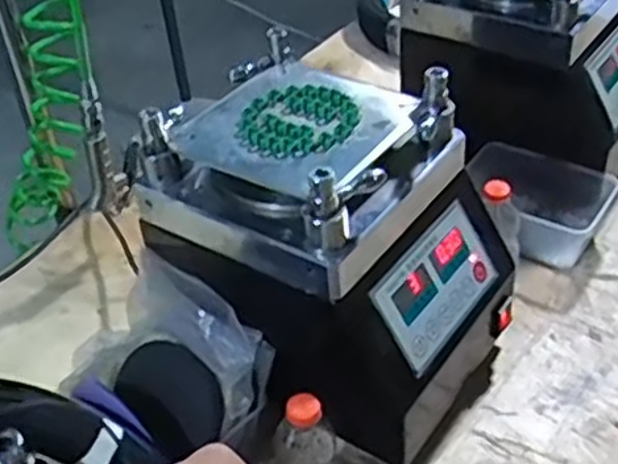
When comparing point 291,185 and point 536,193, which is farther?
point 536,193

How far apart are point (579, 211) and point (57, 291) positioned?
25.17 inches

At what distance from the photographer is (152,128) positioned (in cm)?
67.5

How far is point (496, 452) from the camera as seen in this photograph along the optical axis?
2.441 ft

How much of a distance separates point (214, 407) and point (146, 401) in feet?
0.245

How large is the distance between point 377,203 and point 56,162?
53.1 cm

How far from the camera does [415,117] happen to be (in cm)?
69.4

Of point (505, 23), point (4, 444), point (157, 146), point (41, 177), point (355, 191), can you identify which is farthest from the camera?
point (41, 177)

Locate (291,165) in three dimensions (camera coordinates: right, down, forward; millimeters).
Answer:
(-14, -53, 651)

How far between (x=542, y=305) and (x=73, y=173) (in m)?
0.595

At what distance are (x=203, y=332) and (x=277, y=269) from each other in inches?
3.42

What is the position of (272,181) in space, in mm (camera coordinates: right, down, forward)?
(-29, -40, 646)

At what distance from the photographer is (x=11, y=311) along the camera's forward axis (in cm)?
94.2

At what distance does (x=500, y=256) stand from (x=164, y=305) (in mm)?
319

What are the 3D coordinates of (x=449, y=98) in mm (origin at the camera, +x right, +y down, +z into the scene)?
(124, -118, 707)

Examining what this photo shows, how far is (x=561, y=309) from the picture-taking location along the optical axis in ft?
2.871

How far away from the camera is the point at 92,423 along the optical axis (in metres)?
0.452

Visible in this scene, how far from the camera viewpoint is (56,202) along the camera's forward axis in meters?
1.043

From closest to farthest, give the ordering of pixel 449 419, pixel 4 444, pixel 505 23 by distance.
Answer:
pixel 4 444 → pixel 449 419 → pixel 505 23

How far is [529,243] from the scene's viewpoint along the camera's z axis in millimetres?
900

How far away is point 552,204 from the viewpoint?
1010mm

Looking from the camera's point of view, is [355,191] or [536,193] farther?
[536,193]
